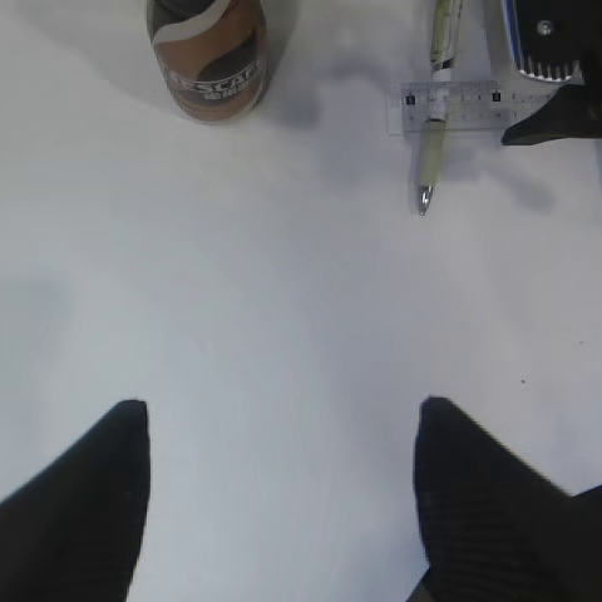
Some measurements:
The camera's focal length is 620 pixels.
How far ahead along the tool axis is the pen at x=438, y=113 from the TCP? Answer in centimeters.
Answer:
27.0 cm.
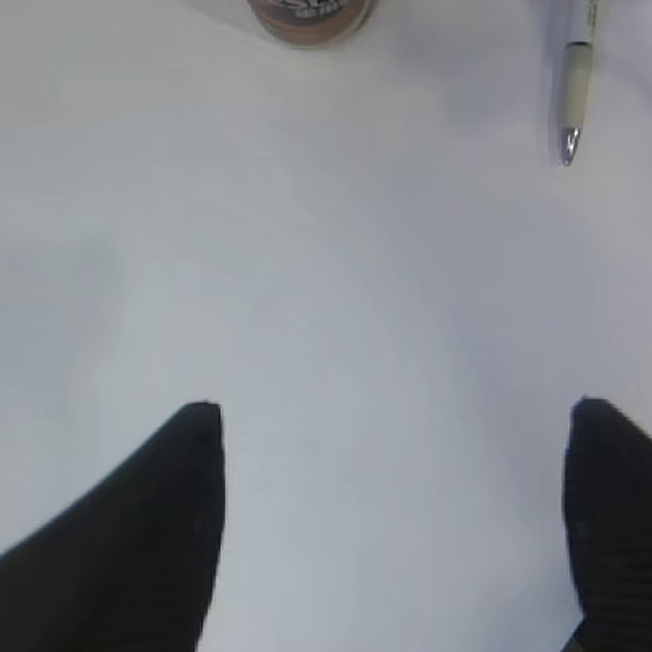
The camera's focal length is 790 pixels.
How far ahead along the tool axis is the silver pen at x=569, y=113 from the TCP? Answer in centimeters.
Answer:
25.7 cm.
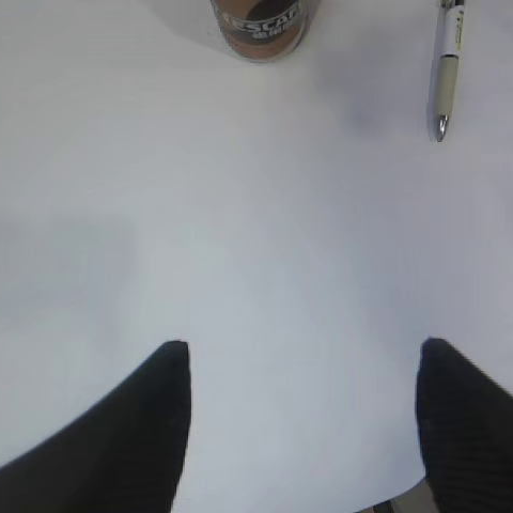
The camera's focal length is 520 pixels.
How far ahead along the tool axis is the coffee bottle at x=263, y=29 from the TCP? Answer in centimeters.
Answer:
21.8 cm.
